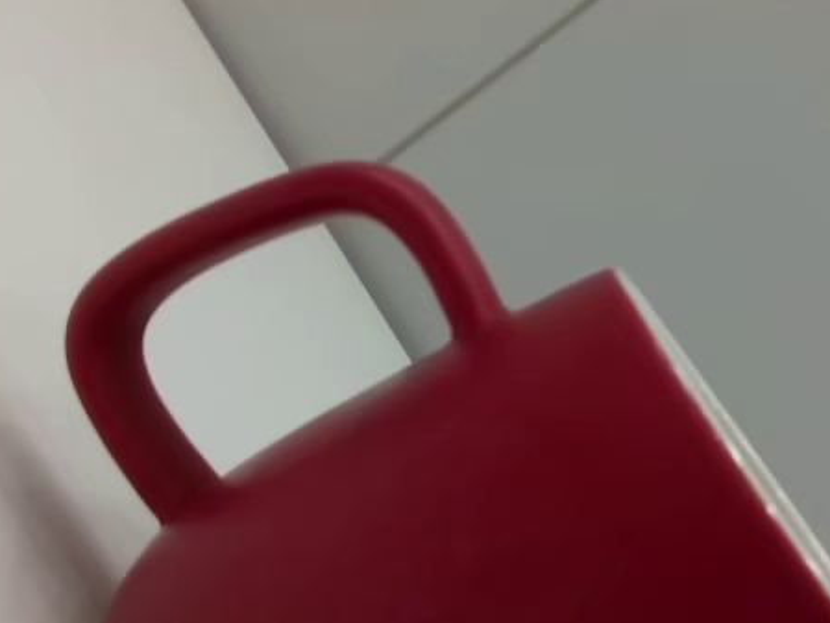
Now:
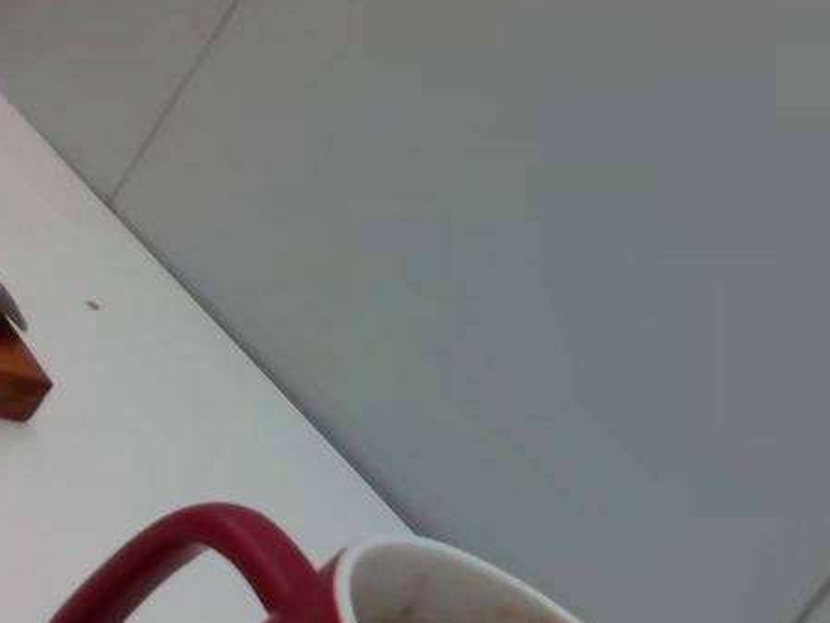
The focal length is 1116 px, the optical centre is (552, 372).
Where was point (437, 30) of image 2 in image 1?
out of view
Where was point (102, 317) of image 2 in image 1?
out of view
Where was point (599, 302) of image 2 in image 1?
out of view
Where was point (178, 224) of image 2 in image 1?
out of view
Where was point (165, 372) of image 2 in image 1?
out of view
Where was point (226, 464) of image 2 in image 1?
out of view
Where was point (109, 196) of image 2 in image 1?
out of view
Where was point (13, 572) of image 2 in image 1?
out of view
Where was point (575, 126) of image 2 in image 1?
out of view
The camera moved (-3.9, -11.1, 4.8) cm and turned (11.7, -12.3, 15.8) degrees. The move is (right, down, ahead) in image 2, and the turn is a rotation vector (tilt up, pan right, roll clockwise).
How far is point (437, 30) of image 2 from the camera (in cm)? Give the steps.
Match in image 1: out of view, so can't triangulate
Depth ~ 60.4 cm
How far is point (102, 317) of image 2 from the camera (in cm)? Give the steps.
Match in image 1: out of view, so can't triangulate
Depth ~ 50.8 cm
